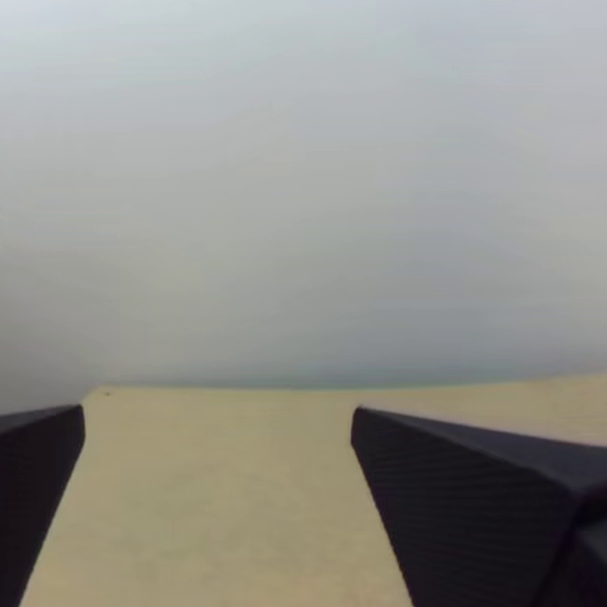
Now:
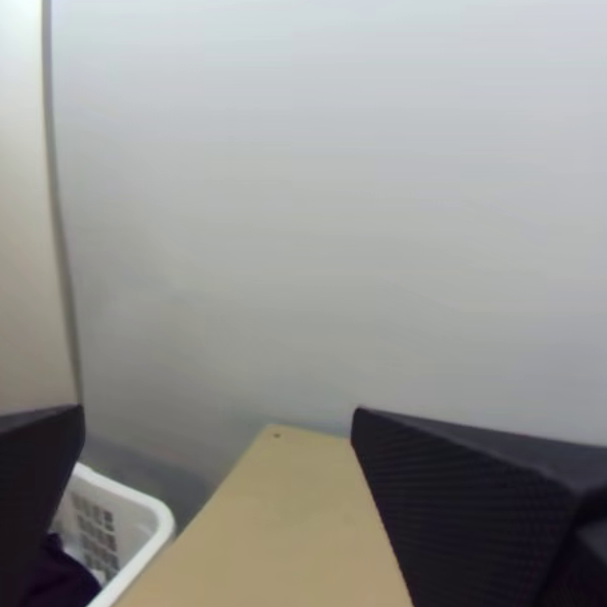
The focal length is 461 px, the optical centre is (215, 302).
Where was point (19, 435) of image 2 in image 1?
on the gripper
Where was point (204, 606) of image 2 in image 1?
hidden
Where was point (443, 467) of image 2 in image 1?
on the gripper
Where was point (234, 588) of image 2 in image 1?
hidden
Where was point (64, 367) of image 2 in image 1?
out of view
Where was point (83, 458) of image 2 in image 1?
out of view
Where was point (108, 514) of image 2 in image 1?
out of view
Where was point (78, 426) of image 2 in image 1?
on the gripper
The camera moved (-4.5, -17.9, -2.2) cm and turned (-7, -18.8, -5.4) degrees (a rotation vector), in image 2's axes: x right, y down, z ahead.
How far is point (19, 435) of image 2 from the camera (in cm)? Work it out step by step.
Match in image 1: it moves with the camera, so can't triangulate
Depth by eye ≈ 7.7 cm
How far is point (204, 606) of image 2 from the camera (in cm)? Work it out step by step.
Match in image 1: hidden, so can't triangulate
Depth by eye ≈ 36.0 cm
